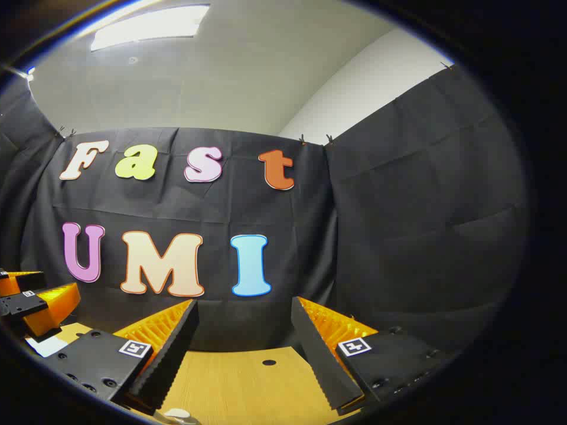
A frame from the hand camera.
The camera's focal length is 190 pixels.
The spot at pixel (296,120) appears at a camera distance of 2.140 m.
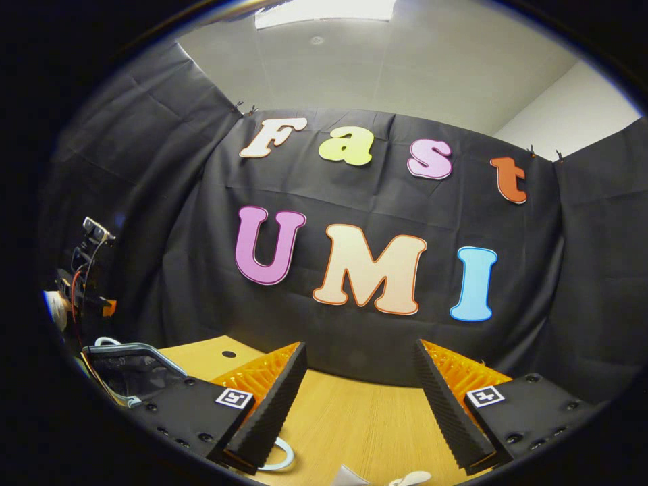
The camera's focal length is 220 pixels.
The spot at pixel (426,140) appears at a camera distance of 0.833 m.
